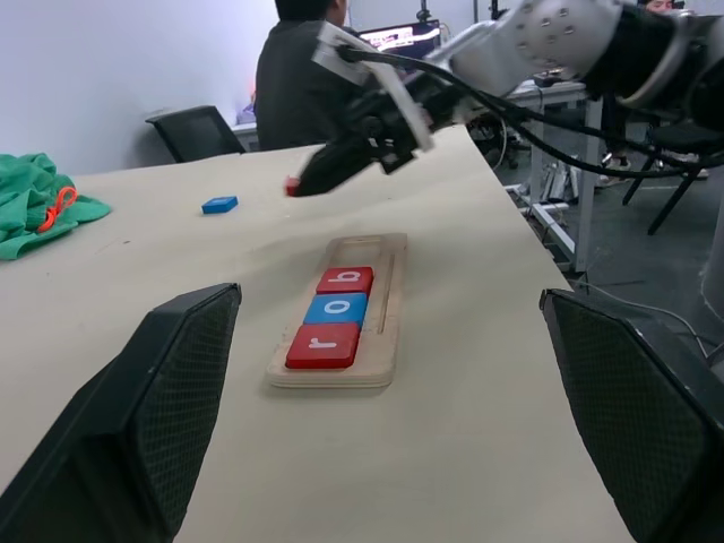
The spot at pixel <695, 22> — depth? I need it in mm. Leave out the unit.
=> 262
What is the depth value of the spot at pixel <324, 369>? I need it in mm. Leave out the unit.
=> 203
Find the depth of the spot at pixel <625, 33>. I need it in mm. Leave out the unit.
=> 264
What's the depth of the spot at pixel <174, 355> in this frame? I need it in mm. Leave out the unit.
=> 66
